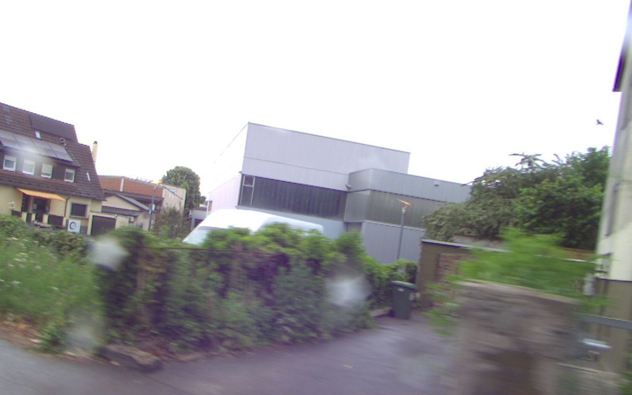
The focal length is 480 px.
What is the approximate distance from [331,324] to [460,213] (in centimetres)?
1915

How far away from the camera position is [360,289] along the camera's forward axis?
39.0 feet

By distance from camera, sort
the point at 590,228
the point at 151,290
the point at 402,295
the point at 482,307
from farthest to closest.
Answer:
the point at 590,228 > the point at 402,295 > the point at 151,290 > the point at 482,307

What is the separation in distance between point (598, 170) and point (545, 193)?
8.68 meters

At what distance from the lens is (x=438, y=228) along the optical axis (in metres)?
28.9

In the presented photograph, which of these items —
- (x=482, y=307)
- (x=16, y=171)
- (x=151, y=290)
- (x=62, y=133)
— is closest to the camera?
(x=482, y=307)

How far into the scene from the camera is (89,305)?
6.21 meters

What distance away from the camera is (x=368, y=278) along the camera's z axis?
12.6 meters

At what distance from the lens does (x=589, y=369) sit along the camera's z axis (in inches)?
127

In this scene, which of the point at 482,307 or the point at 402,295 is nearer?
the point at 482,307

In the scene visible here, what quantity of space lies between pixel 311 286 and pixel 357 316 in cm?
309

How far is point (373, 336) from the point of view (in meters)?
10.3

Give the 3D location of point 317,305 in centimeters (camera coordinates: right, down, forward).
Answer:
(3, 188, 866)

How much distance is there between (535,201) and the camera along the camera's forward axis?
22513 millimetres

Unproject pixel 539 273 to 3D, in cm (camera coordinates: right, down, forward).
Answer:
(216, 73, 499)

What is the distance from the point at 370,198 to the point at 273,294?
37465 mm

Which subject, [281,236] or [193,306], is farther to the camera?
[281,236]

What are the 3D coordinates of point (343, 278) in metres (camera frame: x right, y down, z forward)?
(0.61, 1.77, 10.97)

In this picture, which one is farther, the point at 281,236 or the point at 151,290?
the point at 281,236

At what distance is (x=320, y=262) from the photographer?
9653mm

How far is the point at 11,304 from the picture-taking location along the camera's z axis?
5.86 metres

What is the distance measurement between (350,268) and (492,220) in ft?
55.0

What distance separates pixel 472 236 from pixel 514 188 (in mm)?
6782
